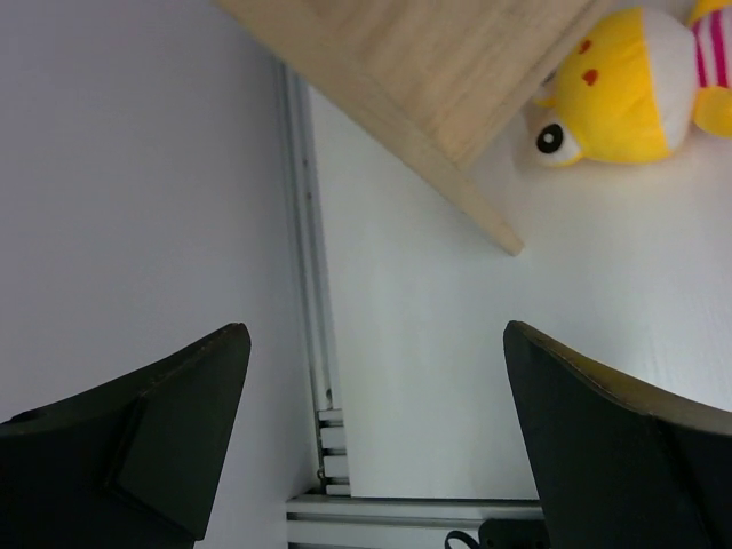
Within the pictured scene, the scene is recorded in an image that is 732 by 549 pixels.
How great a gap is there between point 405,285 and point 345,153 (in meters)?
0.17

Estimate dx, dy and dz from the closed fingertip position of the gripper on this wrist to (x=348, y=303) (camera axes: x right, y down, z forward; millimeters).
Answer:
(-26, 11, 328)

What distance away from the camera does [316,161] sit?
526 mm

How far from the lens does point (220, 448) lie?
0.12 meters

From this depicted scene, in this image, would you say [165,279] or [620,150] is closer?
[620,150]

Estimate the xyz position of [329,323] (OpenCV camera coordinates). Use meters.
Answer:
(-0.047, 0.054, 0.504)

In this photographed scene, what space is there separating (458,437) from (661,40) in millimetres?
345

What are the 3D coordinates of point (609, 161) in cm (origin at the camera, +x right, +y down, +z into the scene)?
(18.4, -8.8, 34.4)

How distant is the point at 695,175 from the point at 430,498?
0.35 metres

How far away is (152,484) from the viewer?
0.09m

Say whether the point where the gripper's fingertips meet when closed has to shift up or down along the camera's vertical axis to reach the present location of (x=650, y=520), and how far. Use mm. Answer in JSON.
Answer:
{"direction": "down", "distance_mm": 20}

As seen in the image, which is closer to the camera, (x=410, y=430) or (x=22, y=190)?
(x=22, y=190)

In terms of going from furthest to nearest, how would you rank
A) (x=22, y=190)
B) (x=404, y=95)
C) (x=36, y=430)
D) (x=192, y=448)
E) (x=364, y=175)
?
(x=364, y=175) → (x=22, y=190) → (x=404, y=95) → (x=192, y=448) → (x=36, y=430)

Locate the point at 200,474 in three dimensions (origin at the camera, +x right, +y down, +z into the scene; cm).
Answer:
(-4.2, 4.9, 11.0)

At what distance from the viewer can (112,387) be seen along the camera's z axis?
9.1 cm

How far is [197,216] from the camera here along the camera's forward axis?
45.1 cm

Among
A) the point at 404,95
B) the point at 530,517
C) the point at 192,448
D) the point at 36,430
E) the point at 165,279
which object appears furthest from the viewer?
the point at 165,279

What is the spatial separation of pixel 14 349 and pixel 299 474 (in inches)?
12.71

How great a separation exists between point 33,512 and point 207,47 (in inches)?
21.76

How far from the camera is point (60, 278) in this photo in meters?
0.33

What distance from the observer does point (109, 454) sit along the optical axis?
7.4 cm

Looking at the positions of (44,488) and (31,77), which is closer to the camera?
(44,488)

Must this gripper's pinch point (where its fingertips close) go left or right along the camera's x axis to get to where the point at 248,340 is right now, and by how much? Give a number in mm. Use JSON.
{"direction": "left", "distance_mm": 43}

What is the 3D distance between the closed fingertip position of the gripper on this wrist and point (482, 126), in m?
0.12

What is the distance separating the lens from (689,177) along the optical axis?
0.34m

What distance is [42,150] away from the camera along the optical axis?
331 millimetres

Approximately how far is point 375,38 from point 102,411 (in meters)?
0.23
